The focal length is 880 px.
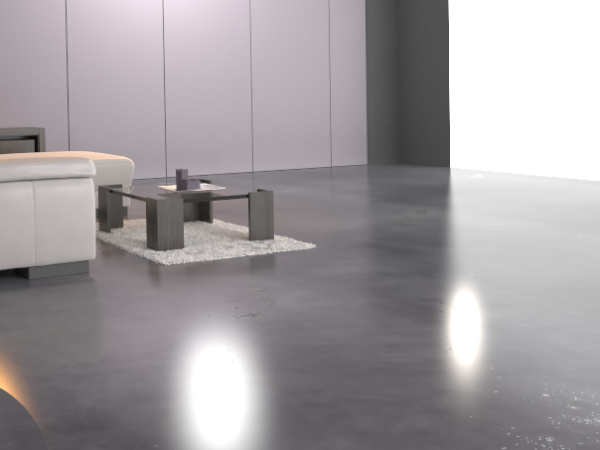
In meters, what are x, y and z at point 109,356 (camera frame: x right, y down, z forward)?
(-0.60, 0.41, 2.80)

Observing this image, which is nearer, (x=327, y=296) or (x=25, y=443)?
(x=25, y=443)

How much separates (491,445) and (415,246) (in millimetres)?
2644

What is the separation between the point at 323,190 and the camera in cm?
750

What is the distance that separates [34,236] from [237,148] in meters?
5.38

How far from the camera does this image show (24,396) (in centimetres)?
243

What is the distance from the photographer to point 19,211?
12.6 feet

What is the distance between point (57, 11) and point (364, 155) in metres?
3.86

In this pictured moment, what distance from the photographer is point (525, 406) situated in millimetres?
2379

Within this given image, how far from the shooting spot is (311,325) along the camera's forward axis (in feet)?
10.4

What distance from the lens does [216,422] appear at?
7.39ft

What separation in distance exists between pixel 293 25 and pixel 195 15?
1181mm

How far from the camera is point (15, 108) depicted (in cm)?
788

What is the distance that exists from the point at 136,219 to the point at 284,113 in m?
3.88

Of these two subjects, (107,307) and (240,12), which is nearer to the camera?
(107,307)

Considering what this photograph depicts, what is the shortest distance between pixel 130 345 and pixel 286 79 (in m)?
6.78

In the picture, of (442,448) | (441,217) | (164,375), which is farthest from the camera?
(441,217)

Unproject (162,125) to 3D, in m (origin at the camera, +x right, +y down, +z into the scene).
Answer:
(-1.37, -0.99, 8.69)

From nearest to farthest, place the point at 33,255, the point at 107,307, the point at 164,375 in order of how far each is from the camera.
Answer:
the point at 164,375, the point at 107,307, the point at 33,255

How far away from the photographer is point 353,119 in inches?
391

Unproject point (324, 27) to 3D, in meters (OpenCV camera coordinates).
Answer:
(0.27, -2.18, 9.58)

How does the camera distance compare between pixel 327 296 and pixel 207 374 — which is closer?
pixel 207 374

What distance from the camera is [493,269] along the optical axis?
4.13 metres
